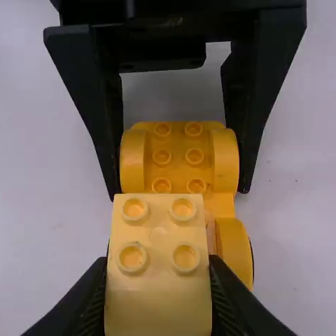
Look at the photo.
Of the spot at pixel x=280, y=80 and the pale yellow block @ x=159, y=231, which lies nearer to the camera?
The pale yellow block @ x=159, y=231.

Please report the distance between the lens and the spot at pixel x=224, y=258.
0.104 m.

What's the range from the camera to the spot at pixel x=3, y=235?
0.143 m.

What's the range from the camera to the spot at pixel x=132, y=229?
0.090 m.

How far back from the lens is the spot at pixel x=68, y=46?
0.102 m.

